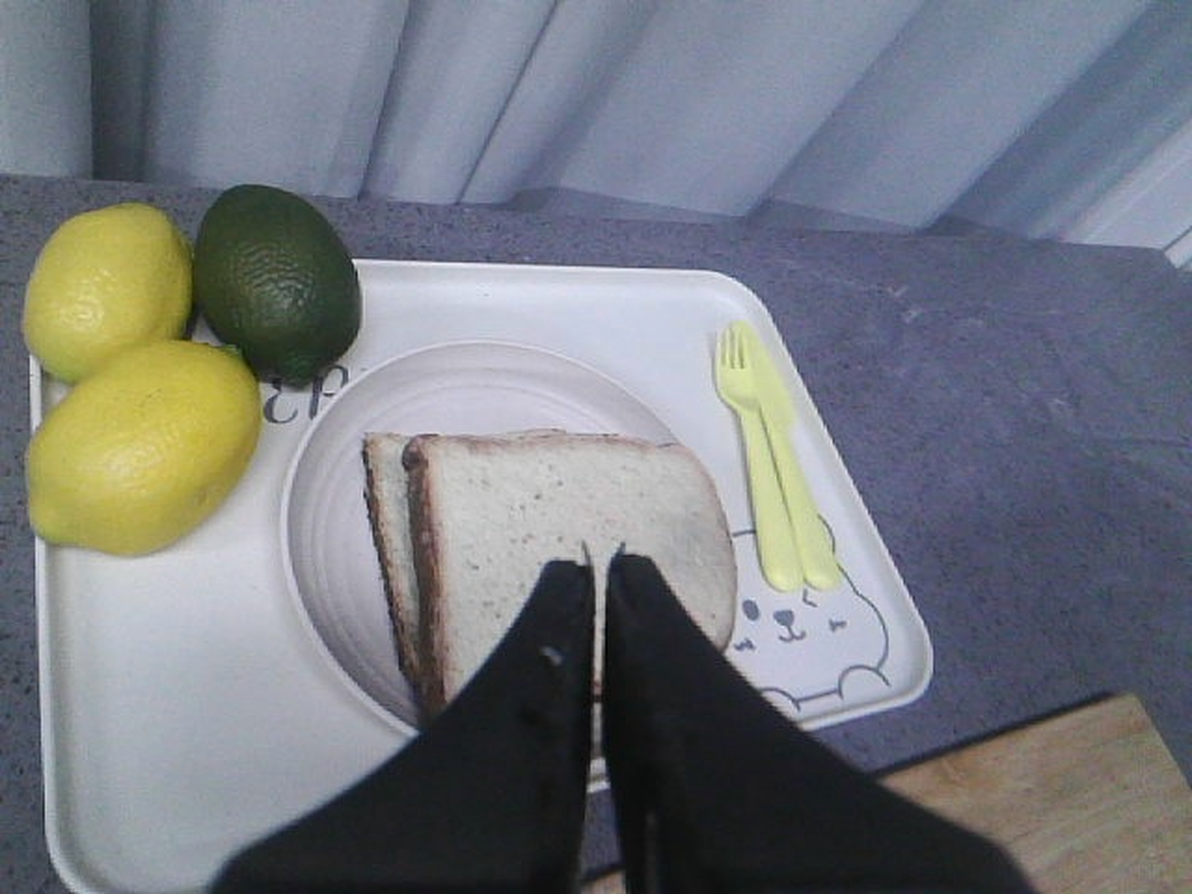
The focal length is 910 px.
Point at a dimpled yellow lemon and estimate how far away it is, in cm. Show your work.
Location: (146, 446)
Opposite edges: (143, 347), (143, 552)
Size in the image = 552 - 347 = 205 px
Physical size ≈ 7.0 cm
Depth = focal length × physical size / size in the image = 910 × 7.0 / 205 = 31.1 cm
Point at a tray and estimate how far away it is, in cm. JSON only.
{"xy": [205, 717], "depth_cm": 31.6}
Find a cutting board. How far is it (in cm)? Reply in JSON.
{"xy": [1083, 792], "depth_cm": 42.9}
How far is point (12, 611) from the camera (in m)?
0.314
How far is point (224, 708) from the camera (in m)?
0.320
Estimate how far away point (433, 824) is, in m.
0.064
